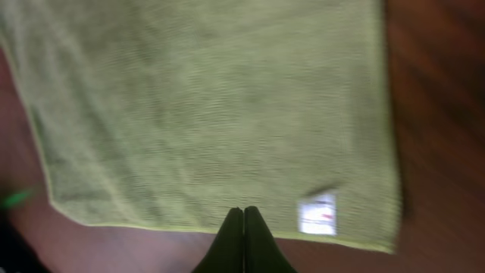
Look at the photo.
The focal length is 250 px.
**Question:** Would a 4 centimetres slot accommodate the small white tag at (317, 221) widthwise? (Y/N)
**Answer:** Y.

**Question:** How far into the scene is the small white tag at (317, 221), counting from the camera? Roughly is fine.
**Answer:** About 17 centimetres.

